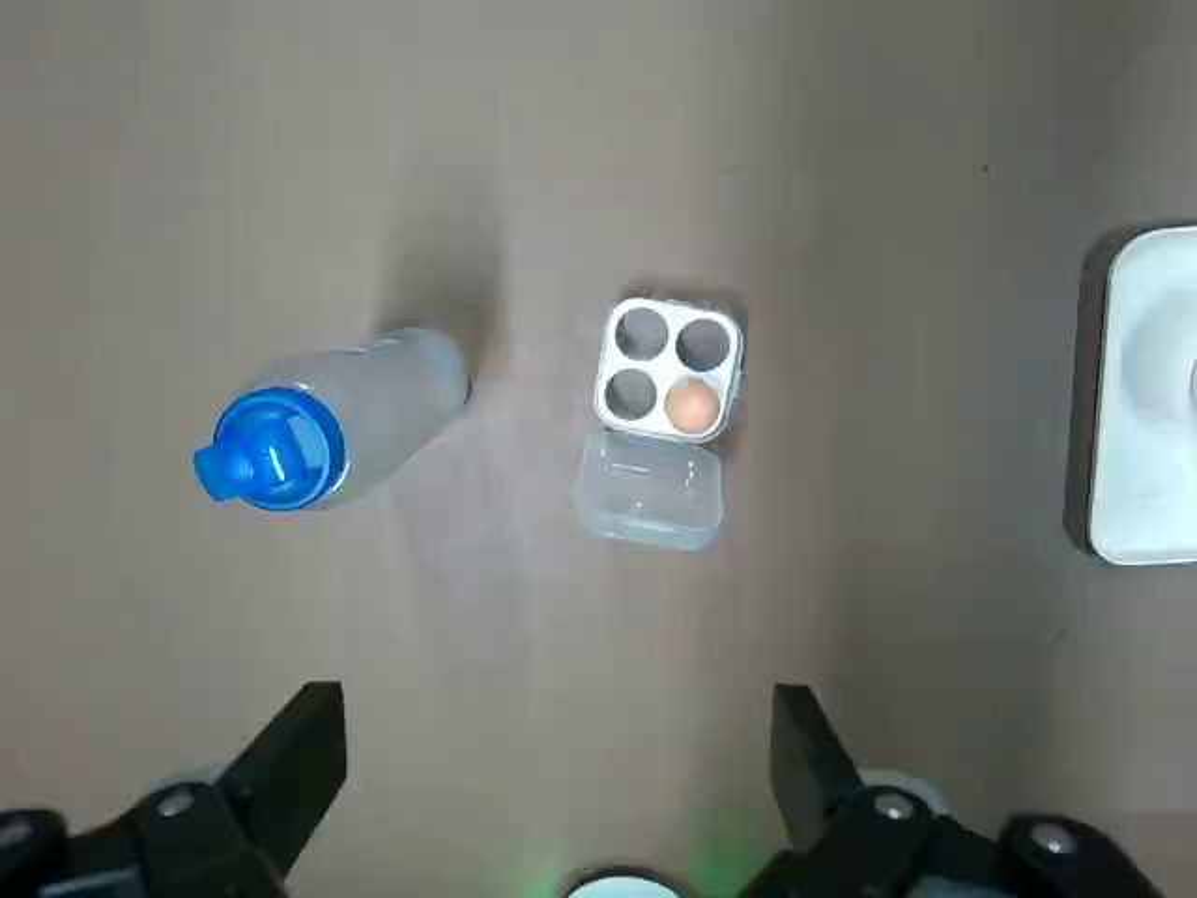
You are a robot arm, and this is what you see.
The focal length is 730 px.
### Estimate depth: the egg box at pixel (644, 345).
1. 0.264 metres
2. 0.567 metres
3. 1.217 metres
2. 0.567 metres

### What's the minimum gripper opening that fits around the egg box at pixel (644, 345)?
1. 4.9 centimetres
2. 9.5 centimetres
2. 9.5 centimetres

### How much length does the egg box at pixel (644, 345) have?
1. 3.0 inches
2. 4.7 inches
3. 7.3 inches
3. 7.3 inches

